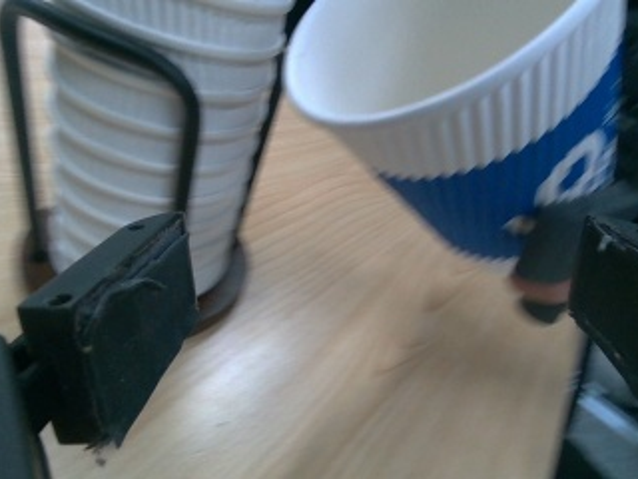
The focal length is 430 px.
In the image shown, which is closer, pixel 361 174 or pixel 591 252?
pixel 591 252

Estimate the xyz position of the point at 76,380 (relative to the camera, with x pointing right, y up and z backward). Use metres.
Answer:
(-0.036, -0.021, -0.067)

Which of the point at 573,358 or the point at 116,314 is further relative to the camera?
the point at 573,358

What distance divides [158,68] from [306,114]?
60mm

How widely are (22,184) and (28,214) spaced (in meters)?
0.015

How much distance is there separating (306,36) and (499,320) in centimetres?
25.7

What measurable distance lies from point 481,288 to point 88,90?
0.285m

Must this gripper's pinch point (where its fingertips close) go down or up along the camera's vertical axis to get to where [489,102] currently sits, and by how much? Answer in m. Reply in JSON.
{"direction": "up", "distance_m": 0.032}

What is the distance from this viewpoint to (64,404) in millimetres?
69

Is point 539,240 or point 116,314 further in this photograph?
point 539,240

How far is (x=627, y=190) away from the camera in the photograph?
0.119m

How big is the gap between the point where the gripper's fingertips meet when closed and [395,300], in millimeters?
178

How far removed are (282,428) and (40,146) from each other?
0.235 meters

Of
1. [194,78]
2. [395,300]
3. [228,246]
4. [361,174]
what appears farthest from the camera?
[361,174]

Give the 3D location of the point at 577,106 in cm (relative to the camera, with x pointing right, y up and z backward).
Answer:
(5.5, 2.8, -8.7)

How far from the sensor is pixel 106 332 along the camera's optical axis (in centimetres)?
7.1

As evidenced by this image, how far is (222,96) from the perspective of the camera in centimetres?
15.0

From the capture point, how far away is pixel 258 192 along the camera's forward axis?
12.87 inches

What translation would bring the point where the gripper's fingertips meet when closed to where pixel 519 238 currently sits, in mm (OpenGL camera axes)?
(34, 7, -1)

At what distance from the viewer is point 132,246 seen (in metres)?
0.083

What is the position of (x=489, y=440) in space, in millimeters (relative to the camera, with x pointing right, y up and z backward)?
(91, -107, -222)

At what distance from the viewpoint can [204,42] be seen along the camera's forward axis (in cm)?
13.6

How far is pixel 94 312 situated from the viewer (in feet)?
0.224

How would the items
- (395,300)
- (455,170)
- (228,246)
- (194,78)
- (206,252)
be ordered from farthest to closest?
(395,300) > (228,246) > (206,252) > (194,78) > (455,170)

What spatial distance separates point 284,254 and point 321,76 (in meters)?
0.175

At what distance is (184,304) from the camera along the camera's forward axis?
98 mm

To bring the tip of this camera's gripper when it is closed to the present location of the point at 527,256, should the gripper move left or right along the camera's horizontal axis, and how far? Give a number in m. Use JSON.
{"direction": "right", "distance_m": 0.035}
